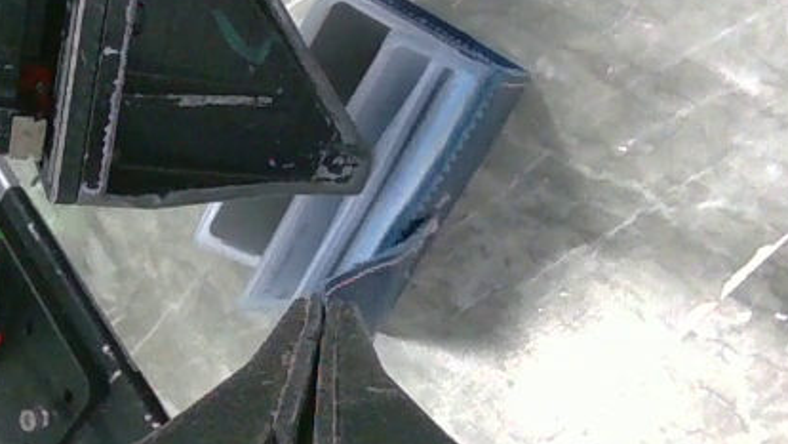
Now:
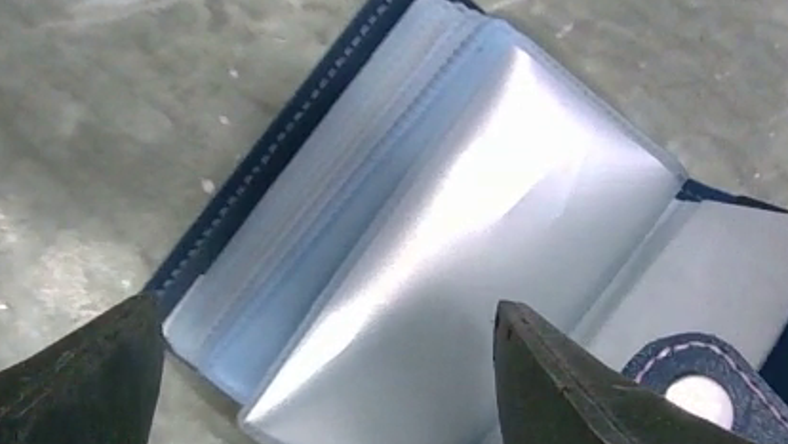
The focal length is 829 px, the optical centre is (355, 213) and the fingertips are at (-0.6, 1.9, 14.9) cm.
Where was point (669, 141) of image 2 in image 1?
[537, 60]
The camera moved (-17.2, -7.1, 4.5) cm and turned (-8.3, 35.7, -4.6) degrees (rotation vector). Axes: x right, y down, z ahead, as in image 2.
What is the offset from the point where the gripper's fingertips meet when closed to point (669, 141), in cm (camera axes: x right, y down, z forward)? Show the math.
Same point in image 1: (537, 60)
Lens distortion: small
Without the rotation = (537, 60) rotated by (8.3, -35.7, 4.6) degrees = (13, -91)
Shift in x = 13 - 669 = -656 px
Pixels from centre = 13 - 355 = -342 px
Depth = (focal length * move right - pixels from centre * move ahead) / shift = (829 * (-17.2) - (-342) * 4.5) / (-656) = (-14258.8 - (-1539)) / (-656) = -12719.8 / (-656) = 19.4 cm
Right of the camera = (x - centre x) * depth / focal length = (669 - 355) * 19.4 / 829 = 7.3 cm
Down from the camera = (y - centre y) * depth / focal length = (141 - 213) * 19.4 / 829 = -1.7 cm
Offset = (right, down, depth) - fingertips = (7.3, -1.7, 19.4) - (-0.6, 1.9, 14.9) = (7.9, -3.6, 4.5) cm
Is that point where the fingertips would close? no
